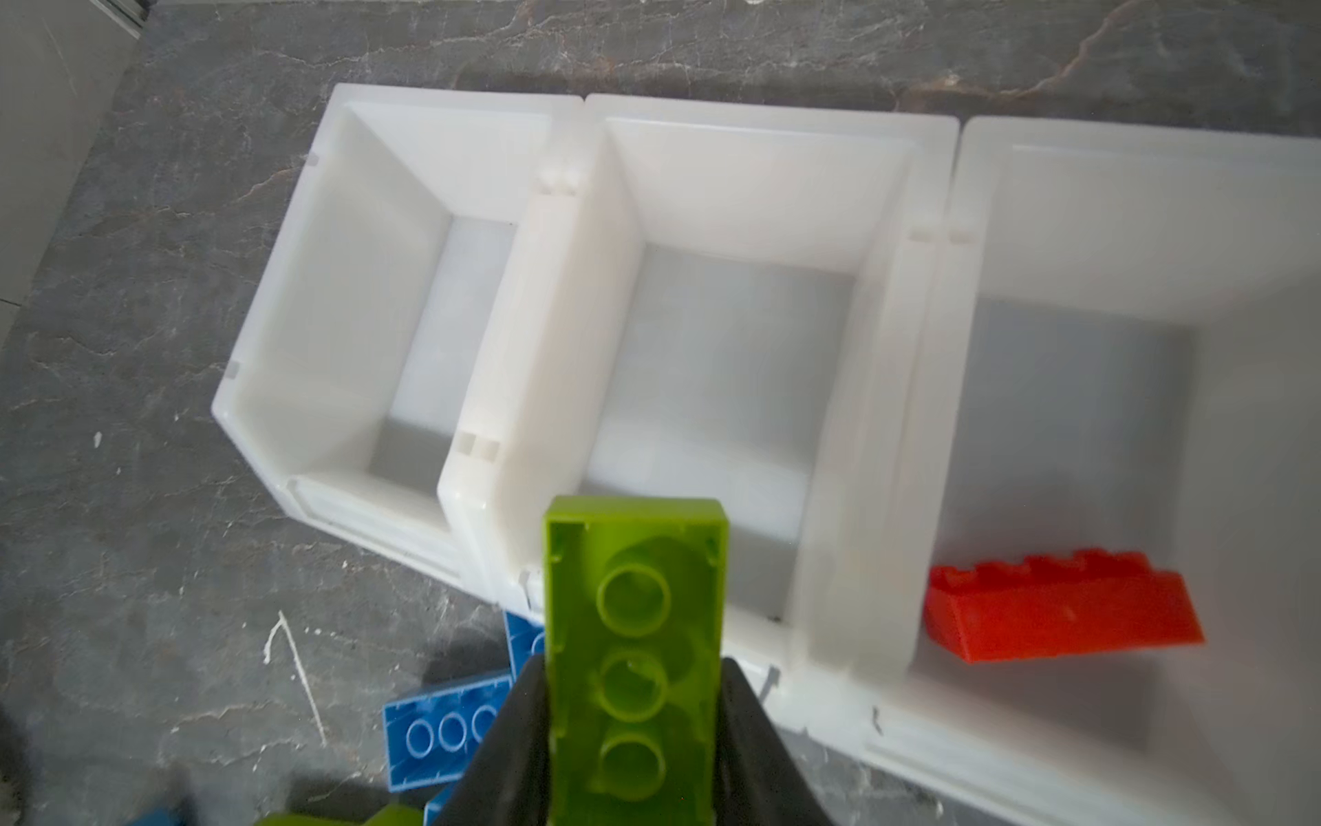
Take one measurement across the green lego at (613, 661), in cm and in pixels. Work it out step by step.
True size ≈ 3.0 cm
Edges: (546, 661), (719, 661)
Size in the image = 719 - 546 = 173 px
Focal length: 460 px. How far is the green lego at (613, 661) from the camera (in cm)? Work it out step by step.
Depth = focal length · true size / size in the image = 460 · 3.0 / 173 = 8.0 cm
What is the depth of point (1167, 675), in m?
0.15
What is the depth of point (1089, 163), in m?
0.12
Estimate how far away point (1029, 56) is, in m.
0.21
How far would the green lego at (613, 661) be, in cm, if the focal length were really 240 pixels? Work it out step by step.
Depth = focal length · true size / size in the image = 240 · 3.0 / 173 = 4.2 cm
